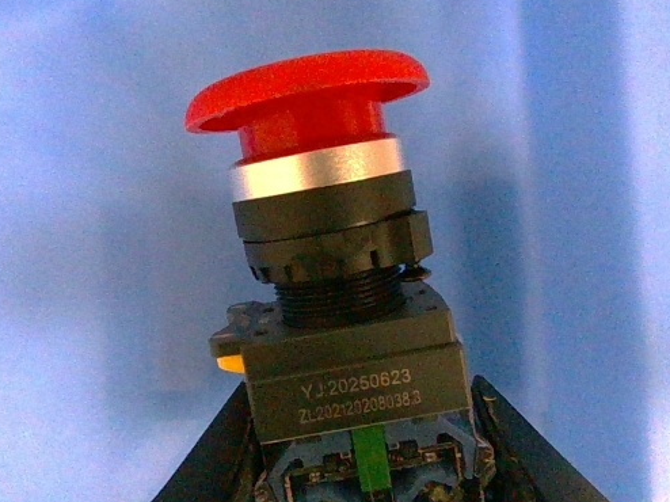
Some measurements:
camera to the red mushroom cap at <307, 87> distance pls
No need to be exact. About 7 centimeters
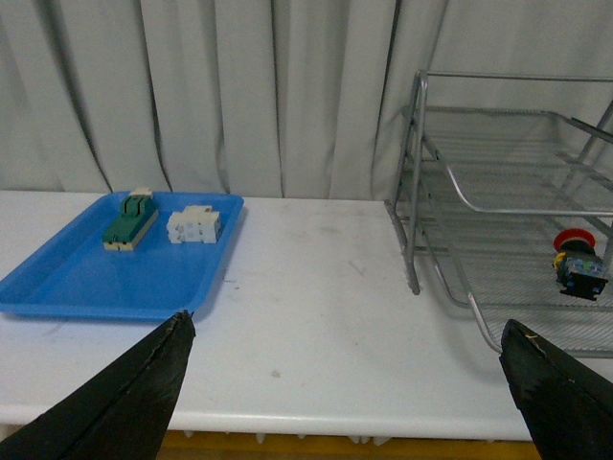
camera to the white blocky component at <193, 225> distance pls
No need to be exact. About 59 centimeters
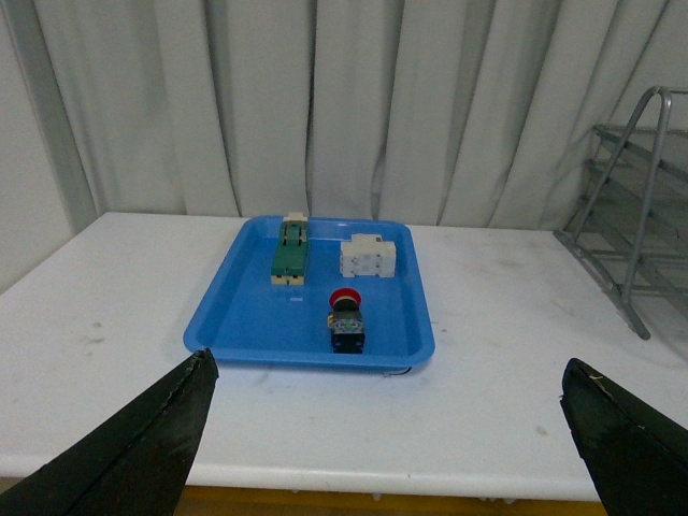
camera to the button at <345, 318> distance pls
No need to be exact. About 47 centimeters
